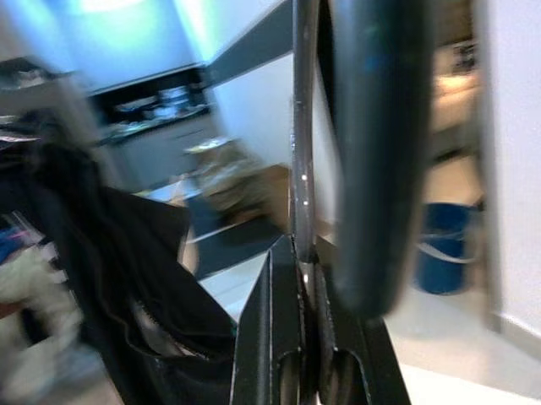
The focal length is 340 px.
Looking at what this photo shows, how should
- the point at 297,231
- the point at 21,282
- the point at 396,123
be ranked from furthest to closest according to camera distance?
the point at 21,282 > the point at 297,231 > the point at 396,123

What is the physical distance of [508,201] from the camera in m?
0.890

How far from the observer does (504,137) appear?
2.819 feet

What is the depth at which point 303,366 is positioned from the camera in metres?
0.068

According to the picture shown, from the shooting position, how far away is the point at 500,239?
935mm

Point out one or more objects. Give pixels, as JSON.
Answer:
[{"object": "wire", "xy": [305, 127]}]

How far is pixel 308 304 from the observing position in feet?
0.256

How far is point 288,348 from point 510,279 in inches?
44.17

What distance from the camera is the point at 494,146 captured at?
882 millimetres

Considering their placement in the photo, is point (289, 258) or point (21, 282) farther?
point (21, 282)

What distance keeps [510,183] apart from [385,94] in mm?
1008

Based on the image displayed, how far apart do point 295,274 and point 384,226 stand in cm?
2.4

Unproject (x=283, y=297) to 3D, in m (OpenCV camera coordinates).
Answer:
(0.003, 0.022, 0.074)

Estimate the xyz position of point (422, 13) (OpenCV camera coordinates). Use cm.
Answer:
(2.5, -3.0, 5.7)

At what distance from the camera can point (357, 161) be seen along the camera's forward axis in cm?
6.8

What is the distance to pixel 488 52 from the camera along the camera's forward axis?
839 millimetres

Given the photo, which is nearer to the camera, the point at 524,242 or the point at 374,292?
the point at 374,292
